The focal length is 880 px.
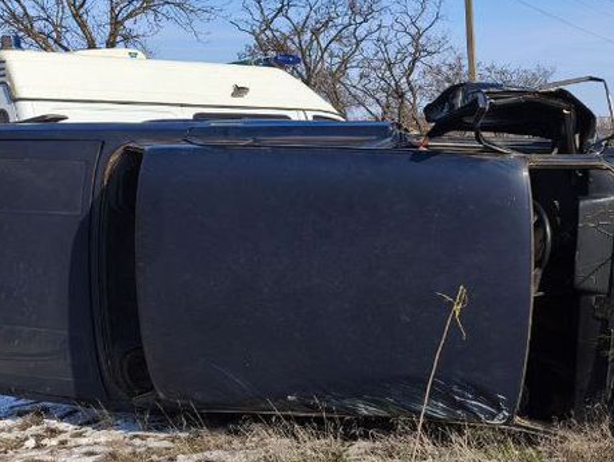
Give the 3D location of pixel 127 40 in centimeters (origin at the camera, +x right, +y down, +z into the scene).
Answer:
(-524, -556, 2625)

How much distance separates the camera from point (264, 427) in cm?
465

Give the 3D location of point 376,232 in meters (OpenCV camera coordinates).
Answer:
(0.32, 0.01, 4.10)

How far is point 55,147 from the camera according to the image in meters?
4.77

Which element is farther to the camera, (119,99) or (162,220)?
(119,99)

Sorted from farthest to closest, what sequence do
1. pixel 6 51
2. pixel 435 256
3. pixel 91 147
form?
pixel 6 51, pixel 91 147, pixel 435 256

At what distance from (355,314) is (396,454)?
0.76m

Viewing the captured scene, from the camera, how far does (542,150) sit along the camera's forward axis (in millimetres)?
4732

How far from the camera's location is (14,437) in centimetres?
521

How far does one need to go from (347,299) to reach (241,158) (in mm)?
882

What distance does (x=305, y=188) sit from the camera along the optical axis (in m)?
4.24

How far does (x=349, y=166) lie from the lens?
4.24 m

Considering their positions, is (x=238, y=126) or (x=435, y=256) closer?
(x=435, y=256)

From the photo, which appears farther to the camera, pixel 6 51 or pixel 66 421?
pixel 6 51

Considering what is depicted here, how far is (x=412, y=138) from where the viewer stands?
4.42 m

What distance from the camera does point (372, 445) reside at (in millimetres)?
4424

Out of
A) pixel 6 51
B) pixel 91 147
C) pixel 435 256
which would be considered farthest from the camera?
pixel 6 51

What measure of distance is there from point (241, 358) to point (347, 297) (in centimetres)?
61

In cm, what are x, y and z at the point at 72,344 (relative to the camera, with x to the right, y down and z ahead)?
(-124, 60, 473)

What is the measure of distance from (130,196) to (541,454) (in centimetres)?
254

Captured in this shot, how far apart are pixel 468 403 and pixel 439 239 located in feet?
2.62

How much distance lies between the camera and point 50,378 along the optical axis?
479cm

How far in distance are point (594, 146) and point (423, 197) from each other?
109cm
